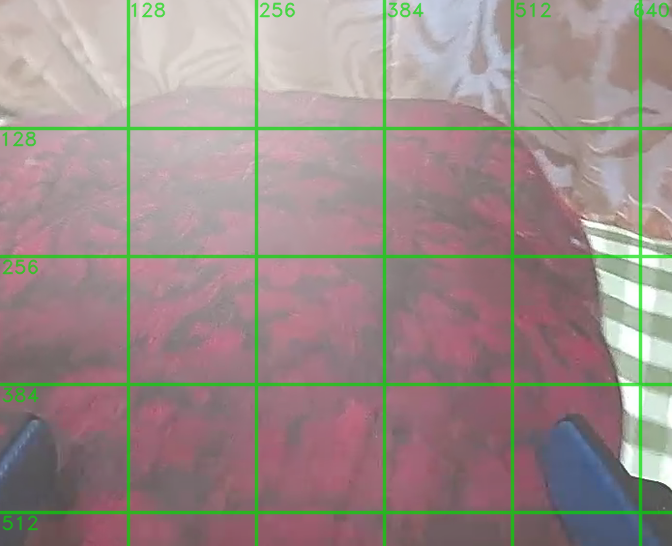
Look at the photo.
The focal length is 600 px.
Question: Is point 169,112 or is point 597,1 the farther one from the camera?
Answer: point 597,1

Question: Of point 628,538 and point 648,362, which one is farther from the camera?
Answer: point 648,362

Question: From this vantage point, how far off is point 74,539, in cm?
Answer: 9.6

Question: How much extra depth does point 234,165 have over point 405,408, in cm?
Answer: 3.7

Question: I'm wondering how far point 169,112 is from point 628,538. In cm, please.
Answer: 15.7

